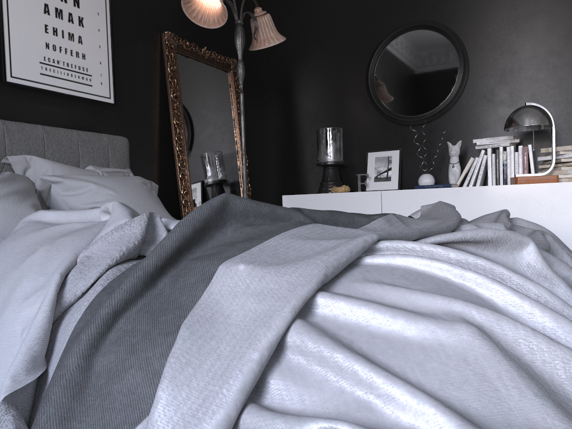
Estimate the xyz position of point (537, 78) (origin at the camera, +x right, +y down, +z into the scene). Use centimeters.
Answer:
(204, -119, 402)

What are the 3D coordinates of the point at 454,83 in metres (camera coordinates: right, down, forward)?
(1.47, -1.22, 4.30)

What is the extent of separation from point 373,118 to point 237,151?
133 centimetres

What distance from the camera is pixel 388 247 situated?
1.04 meters

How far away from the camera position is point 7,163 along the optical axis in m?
2.61

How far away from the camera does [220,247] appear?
1.09 meters

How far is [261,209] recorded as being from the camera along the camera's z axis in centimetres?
122

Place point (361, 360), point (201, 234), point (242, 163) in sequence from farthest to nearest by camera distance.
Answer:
point (242, 163), point (201, 234), point (361, 360)

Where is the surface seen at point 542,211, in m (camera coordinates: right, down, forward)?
(1.80, -0.09, 3.47)

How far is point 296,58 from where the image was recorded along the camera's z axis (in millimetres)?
5067

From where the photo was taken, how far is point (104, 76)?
3.34 meters

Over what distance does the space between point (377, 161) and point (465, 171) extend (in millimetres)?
905

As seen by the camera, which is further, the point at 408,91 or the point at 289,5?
the point at 289,5

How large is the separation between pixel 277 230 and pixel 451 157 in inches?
129

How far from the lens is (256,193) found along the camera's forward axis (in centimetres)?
508

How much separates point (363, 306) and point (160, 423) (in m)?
0.34

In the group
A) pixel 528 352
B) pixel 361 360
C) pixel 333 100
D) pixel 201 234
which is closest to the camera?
pixel 361 360

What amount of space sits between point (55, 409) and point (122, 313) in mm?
198

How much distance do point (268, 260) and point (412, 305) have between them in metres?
0.28

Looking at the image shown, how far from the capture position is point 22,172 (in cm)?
263

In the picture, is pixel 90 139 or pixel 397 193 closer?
pixel 90 139

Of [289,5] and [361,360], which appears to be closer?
[361,360]

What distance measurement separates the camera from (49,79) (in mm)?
2984
